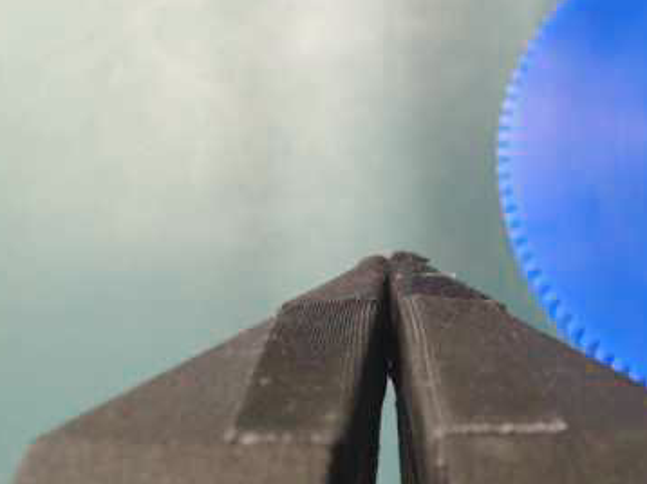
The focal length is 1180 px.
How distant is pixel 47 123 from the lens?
0.408m

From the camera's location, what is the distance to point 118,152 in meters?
0.396

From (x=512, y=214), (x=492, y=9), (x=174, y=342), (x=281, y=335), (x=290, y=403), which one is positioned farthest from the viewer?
(x=492, y=9)

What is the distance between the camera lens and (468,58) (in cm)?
38.1

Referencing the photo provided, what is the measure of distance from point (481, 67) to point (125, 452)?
12.32 inches

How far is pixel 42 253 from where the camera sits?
38.5 centimetres

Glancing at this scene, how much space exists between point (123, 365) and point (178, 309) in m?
0.023

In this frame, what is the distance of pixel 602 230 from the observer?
0.284 m

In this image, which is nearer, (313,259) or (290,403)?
(290,403)

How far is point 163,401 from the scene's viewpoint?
9.3cm

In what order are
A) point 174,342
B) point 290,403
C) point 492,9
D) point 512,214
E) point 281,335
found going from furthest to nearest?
point 492,9 > point 174,342 > point 512,214 > point 281,335 > point 290,403

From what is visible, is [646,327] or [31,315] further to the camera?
[31,315]

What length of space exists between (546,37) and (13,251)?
0.186 metres

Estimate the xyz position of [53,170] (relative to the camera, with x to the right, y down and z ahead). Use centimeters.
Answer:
(-9.0, -2.4, 39.9)

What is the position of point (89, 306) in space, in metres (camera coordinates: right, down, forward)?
(-0.073, 0.020, 0.372)

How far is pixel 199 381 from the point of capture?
99 mm

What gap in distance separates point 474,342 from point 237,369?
24mm

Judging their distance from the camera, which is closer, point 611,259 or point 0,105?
point 611,259

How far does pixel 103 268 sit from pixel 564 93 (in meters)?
0.159

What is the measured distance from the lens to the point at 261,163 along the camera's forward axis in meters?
0.381

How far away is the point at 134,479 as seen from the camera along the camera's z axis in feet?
0.257

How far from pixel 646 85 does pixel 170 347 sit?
0.525 ft

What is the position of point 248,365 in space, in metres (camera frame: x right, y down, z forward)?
(-0.007, 0.011, 0.104)
